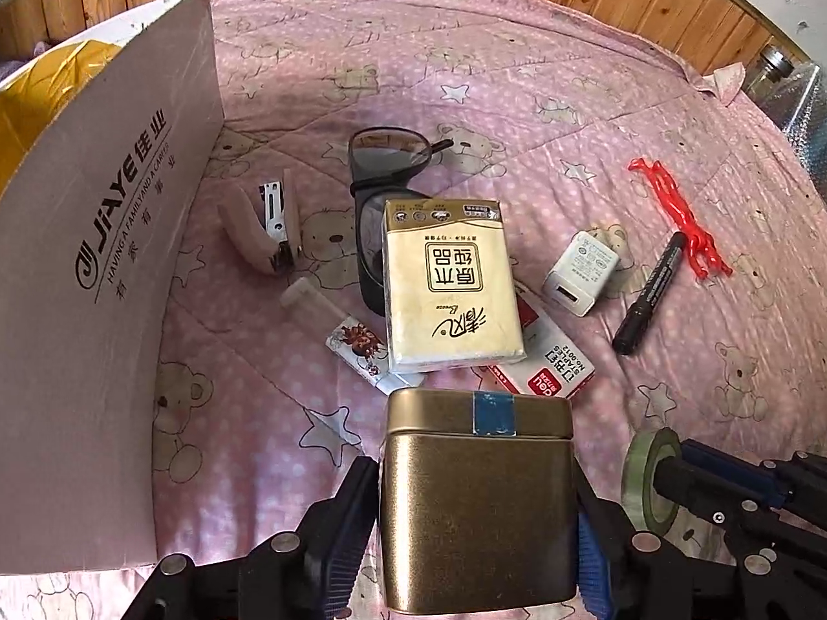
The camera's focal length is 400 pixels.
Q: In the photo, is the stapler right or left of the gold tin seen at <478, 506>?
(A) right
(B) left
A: (B) left
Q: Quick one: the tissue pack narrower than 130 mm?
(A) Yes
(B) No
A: (A) Yes
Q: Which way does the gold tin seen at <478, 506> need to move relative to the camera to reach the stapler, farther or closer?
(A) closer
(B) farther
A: (B) farther
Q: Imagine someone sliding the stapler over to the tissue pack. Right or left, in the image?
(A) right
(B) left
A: (A) right
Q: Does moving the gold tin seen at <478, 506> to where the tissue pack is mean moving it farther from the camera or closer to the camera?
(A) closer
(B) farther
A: (B) farther
